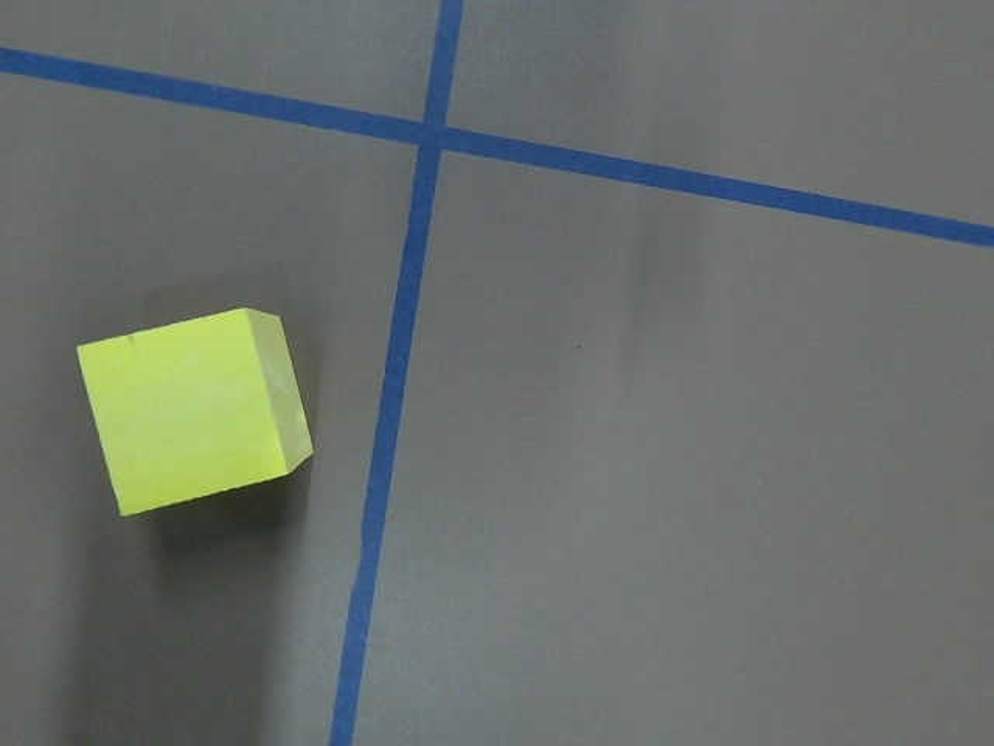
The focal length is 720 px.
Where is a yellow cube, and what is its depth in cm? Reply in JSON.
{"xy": [194, 400], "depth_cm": 25.5}
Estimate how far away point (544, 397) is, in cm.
32.9
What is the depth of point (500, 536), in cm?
32.9
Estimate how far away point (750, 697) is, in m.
0.344
